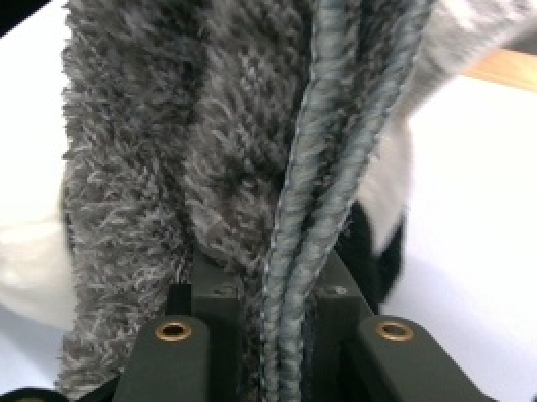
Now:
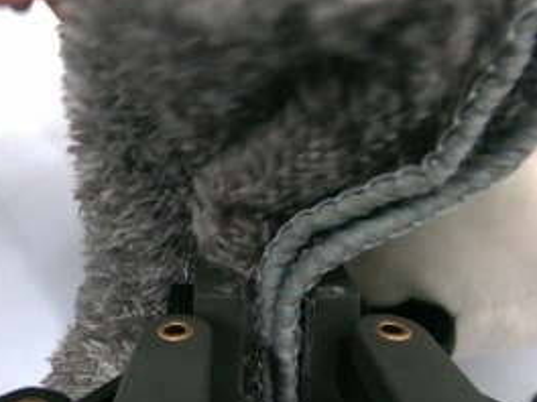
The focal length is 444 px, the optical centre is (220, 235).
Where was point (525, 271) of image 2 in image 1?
hidden
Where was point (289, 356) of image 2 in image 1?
moved
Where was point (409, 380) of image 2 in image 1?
on the gripper
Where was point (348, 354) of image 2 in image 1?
on the gripper
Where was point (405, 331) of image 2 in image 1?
on the gripper
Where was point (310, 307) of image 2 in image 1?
on the gripper
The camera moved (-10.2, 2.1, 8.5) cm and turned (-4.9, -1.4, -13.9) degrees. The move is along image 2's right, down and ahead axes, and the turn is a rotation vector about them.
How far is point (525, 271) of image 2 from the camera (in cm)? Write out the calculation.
Same point in image 1: hidden, so can't triangulate
Depth ≈ 9.0 cm
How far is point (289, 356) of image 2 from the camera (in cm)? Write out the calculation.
Same point in image 1: it moved, so can't triangulate
Depth ≈ 8.2 cm
